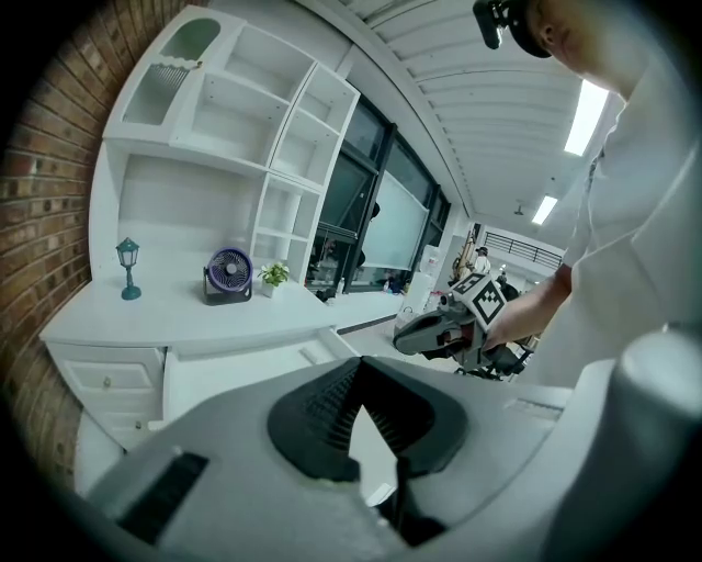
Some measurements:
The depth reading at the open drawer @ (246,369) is 43 cm.
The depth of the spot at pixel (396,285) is 281 cm.
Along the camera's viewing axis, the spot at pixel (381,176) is 172 cm out.
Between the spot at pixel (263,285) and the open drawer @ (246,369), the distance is 33 cm.
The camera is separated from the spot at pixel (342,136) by 71 cm.
